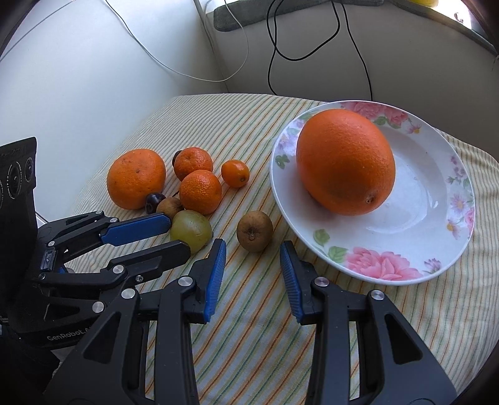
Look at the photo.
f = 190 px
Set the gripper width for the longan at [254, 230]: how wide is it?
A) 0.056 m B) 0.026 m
B)

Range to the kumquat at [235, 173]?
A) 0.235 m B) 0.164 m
B)

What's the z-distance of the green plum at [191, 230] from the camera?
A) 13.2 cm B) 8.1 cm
A)

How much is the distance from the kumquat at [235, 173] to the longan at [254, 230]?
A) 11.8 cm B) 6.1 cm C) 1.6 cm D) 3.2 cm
B)

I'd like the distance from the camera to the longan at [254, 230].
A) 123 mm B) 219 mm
A)

